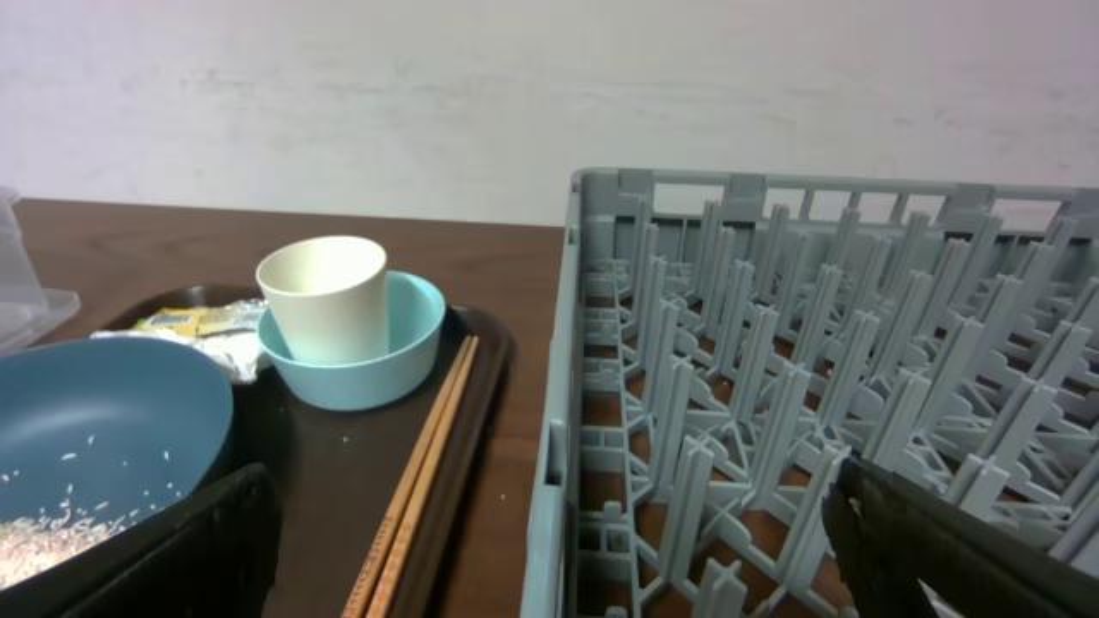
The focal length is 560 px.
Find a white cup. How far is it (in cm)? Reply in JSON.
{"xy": [321, 275], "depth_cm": 36.0}
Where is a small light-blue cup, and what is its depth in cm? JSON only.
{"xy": [371, 383], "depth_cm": 33.8}
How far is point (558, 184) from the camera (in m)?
0.60
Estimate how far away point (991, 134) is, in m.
0.53
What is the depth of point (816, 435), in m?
0.32
